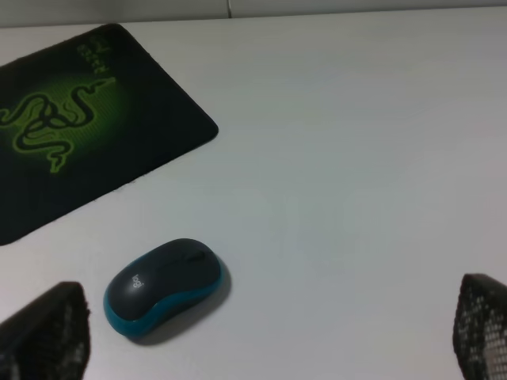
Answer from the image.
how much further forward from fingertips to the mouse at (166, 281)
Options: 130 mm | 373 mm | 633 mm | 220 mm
220 mm
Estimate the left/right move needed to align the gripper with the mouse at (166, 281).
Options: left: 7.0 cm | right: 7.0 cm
left: 7.0 cm
